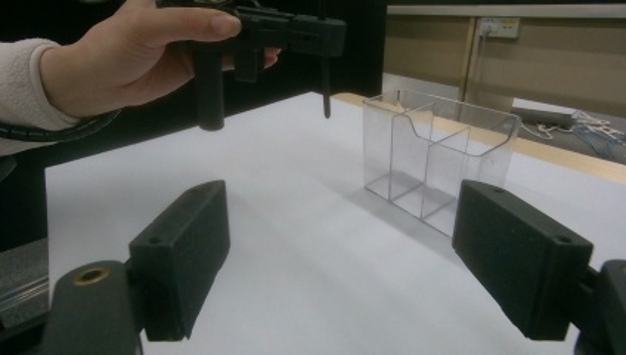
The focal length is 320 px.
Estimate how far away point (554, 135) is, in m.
2.041
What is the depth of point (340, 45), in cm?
26.6
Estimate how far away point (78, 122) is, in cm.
28.8
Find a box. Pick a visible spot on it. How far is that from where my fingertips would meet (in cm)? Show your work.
Where the fingertips would meet: pixel (337, 202), depth ~ 11.2 cm
Box: pixel (434, 148), depth ~ 26.7 cm
Ahead = object depth - fingertip depth = 26.7 - 11.2 = 15.5 cm
Right of the fingertips ~ 9.4 cm
Down from the fingertips ~ -3.3 cm
Total distance = sqrt(ahead**2 + right**2 + down**2) = sqrt(15.5**2 + 9.4**2 + (-3.3)**2) = 18.4 cm
